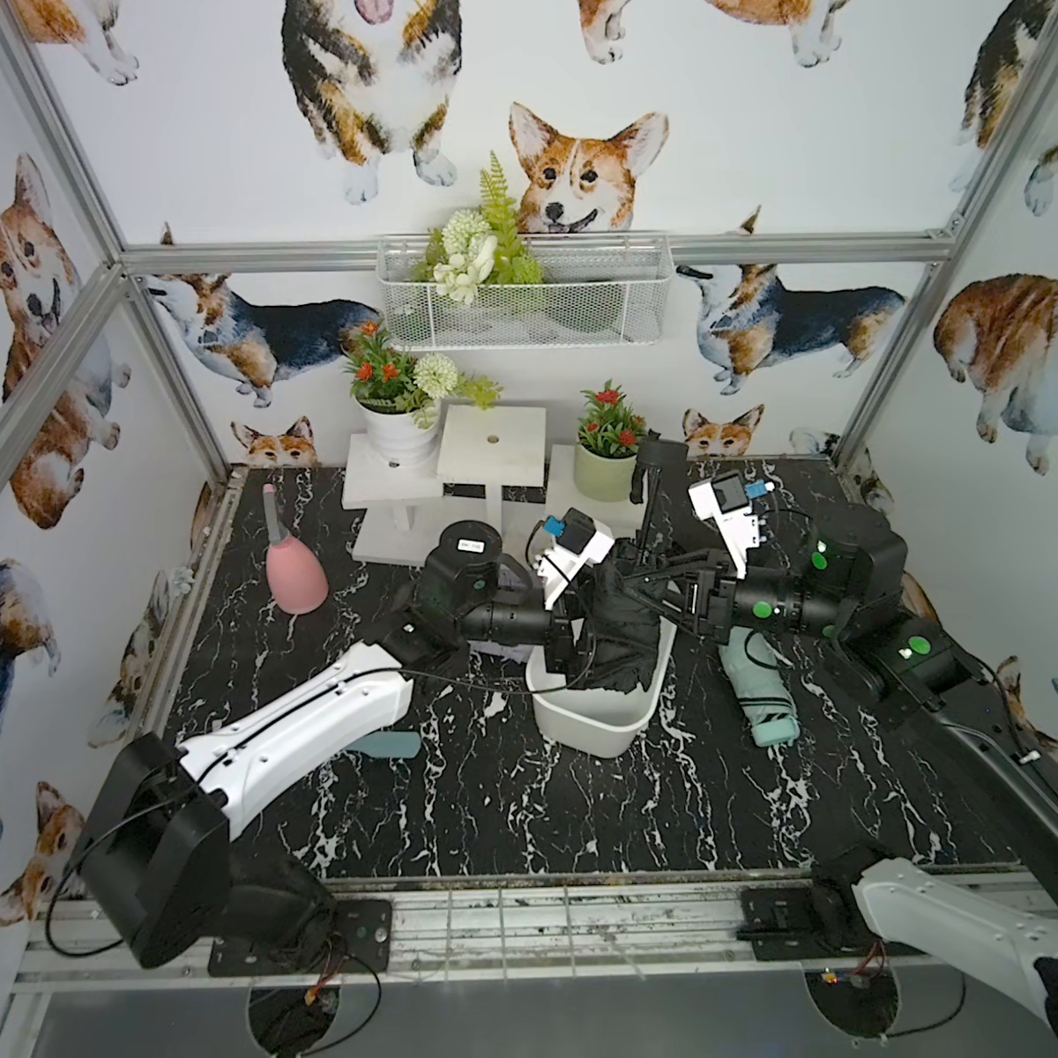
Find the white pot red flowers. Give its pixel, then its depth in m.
(397, 403), 0.905 m
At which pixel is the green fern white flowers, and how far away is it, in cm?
(470, 251), 80.7 cm
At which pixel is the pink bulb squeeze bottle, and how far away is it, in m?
(298, 583), 0.998 m
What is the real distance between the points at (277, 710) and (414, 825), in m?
0.42
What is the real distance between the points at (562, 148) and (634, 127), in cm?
9.5
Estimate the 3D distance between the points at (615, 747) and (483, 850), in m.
0.21
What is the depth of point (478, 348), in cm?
93.4
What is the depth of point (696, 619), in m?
0.59
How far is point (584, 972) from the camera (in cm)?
73.1
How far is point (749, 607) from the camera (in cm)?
58.3
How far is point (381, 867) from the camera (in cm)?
80.7
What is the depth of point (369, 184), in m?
0.89
